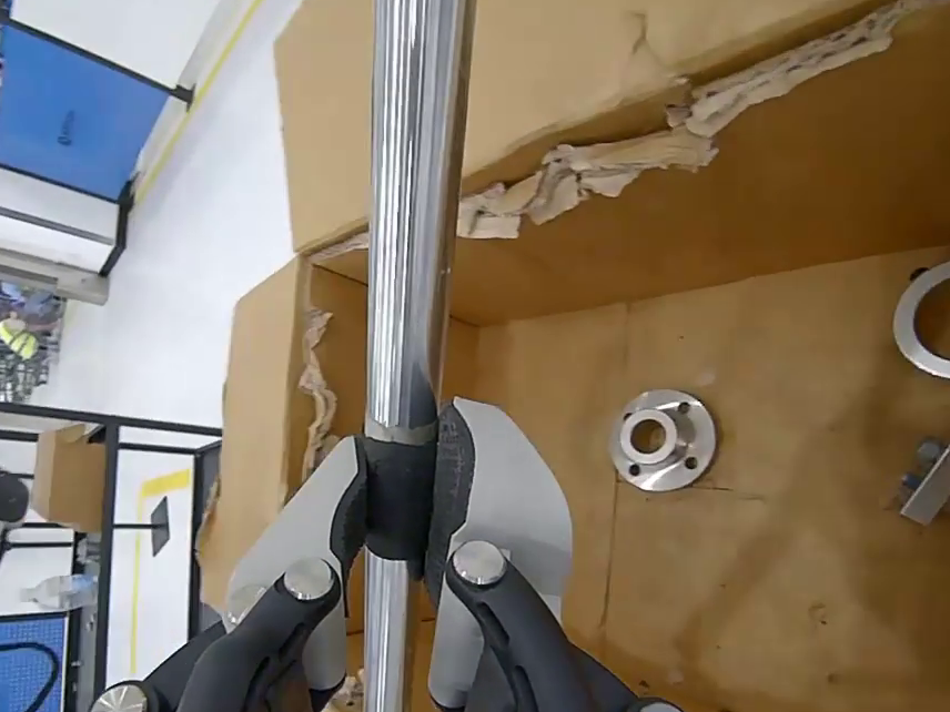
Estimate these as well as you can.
depth reading for the round flange at <660, 439>:
290 mm
point-to-point distance the round flange at <660, 439>–the rod at <420, 143>:
255 mm
the round flange at <660, 439> breadth:
53 mm
lens-to-rod at <420, 143> distance:
83 mm
distance from camera to the small metal bracket at <940, 477>:
193 mm
